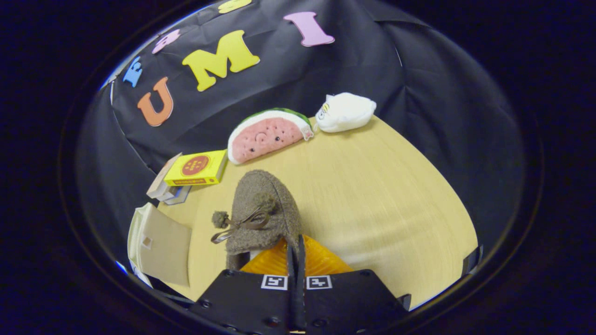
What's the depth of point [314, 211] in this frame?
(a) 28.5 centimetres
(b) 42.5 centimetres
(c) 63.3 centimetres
(a) 28.5 centimetres

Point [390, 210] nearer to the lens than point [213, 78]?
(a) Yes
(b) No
(a) Yes

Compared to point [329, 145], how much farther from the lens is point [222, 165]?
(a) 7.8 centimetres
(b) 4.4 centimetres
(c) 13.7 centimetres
(a) 7.8 centimetres

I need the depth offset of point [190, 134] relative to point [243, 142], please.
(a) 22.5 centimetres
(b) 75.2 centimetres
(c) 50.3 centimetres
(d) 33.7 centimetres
(a) 22.5 centimetres

